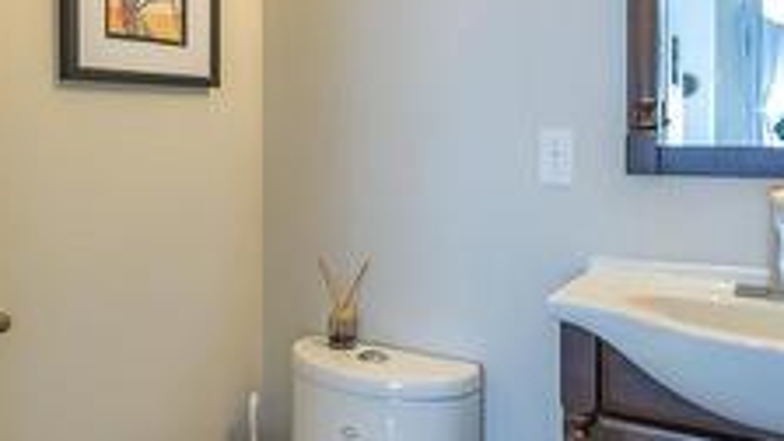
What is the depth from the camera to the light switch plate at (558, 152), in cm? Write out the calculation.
Opposite edges: (557, 127), (556, 186)
Physical size across the view ≈ 12.8 cm
Apparent size = √((557 − 556)² + (186 − 127)²) = 59 px
Focal length ≈ 800 px
Depth = focal length × physical size ÷ apparent size = 800 × 12.8 ÷ 59 = 173.6 cm
